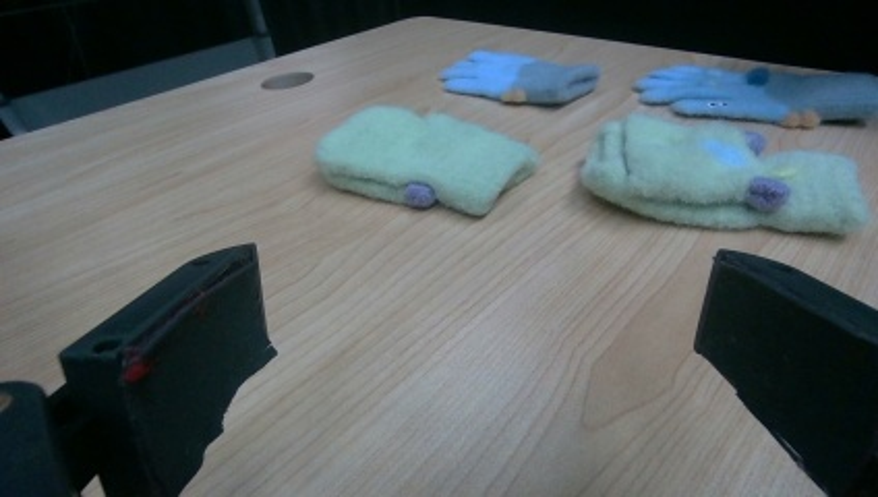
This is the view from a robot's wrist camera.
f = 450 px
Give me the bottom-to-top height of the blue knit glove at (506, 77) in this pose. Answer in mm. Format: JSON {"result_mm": 19}
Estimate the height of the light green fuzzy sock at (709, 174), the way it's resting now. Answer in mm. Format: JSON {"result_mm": 25}
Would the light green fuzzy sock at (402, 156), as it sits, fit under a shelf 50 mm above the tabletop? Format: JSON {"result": true}
